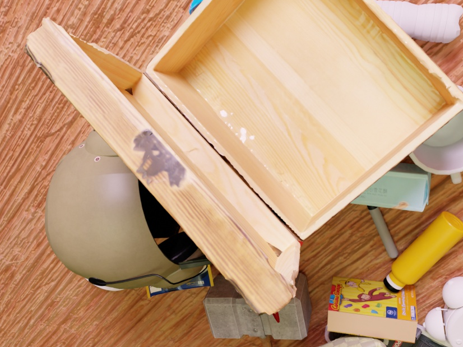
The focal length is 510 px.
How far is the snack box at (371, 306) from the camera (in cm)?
79.8
